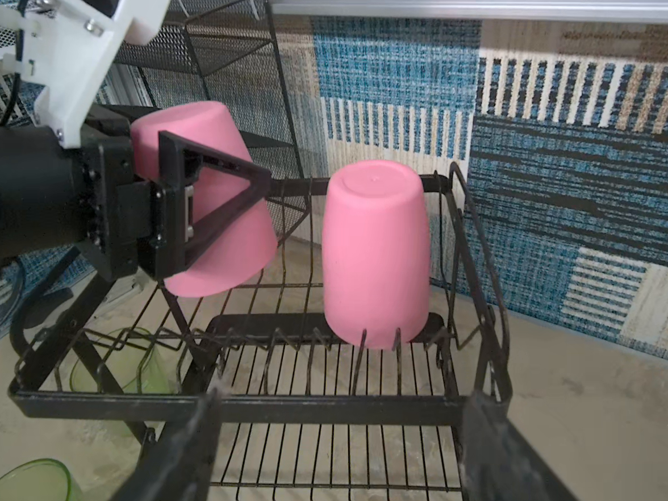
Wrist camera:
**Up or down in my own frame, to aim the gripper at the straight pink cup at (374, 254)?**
down

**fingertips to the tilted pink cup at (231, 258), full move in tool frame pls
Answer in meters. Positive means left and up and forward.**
[0.07, -0.05, 0.14]

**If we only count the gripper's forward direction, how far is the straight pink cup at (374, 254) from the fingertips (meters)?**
0.13

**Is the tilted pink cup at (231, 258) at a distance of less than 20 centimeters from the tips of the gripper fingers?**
yes

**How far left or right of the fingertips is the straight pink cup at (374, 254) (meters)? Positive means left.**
-0.02

